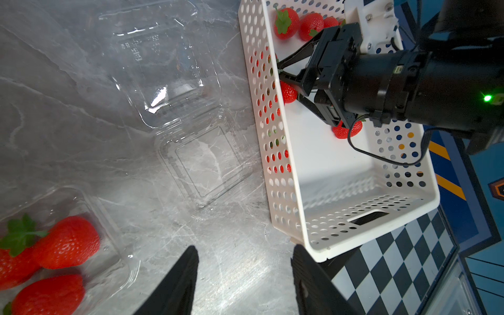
<question>I need to know whether the white basket located at (328, 185) is less than 50 centimetres from the hand's fingertips.
(1) No
(2) Yes</question>
<answer>(2)</answer>
<question>The container located at (109, 271): how far in front of the fingers, along the direction the hand points?
(1) 7.9 centimetres
(2) 4.7 centimetres</question>
<answer>(2)</answer>
<question>How far ahead of your fingertips is the strawberry located at (286, 27), counting only the way the gripper faces?
(1) 27.0 centimetres
(2) 9.5 centimetres
(3) 16.0 centimetres</question>
<answer>(1)</answer>
<question>pointing at the strawberry located at (286, 27): required horizontal and vertical move
(1) 6.1 centimetres to the right; 13.0 centimetres down
(2) 6.1 centimetres to the left; 13.0 centimetres up
(3) 6.1 centimetres to the left; 13.0 centimetres down
(4) 6.1 centimetres to the right; 13.0 centimetres up</question>
<answer>(4)</answer>
<question>In the gripper's own coordinates, how far up or down is the container located at (109, 271) from its approach axis?
(1) 9.2 centimetres down
(2) 9.2 centimetres up</question>
<answer>(1)</answer>
<question>In which direction and by how much should the end effector translate sideways to align with the container located at (109, 271)?
(1) 14.0 centimetres to the right
(2) 14.0 centimetres to the left</question>
<answer>(2)</answer>
